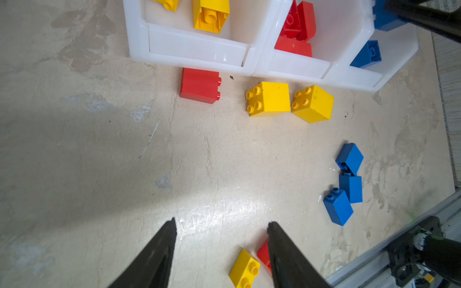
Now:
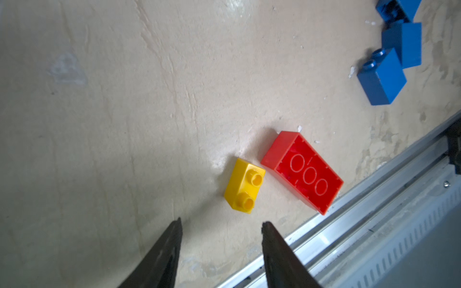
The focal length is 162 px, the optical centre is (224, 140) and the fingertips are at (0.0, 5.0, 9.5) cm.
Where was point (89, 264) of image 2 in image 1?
out of view
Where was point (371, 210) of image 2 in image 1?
out of view
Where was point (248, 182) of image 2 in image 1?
[249, 271]
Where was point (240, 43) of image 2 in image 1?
[256, 175]
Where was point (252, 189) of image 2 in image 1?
[251, 277]
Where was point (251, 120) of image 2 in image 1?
[254, 223]
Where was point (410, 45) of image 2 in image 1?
[355, 190]
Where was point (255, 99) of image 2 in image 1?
[259, 210]
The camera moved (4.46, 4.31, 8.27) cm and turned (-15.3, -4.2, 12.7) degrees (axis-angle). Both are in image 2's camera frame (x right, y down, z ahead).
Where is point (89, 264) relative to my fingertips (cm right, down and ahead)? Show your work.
Match in image 1: out of view, so can't triangulate
Depth ≈ 10.2 cm
Right of the camera ≈ -8.6 cm
Down from the camera ≈ 7.4 cm
Offset = (right, down, depth) - fingertips = (-8.6, 7.4, 10.2) - (0.0, 5.0, 9.5) = (-8.6, 2.4, 0.7) cm
Would the fingertips close on that exact spot? no
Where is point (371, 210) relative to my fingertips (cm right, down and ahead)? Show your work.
Match in image 1: out of view, so can't triangulate
Depth ≈ 18.3 cm
Right of the camera ≈ 16.7 cm
Down from the camera ≈ 7.5 cm
Offset = (right, down, depth) - fingertips = (16.7, 7.5, 18.3) - (0.0, 5.0, 9.5) = (16.7, 2.5, 8.8) cm
Would the fingertips close on that exact spot? no
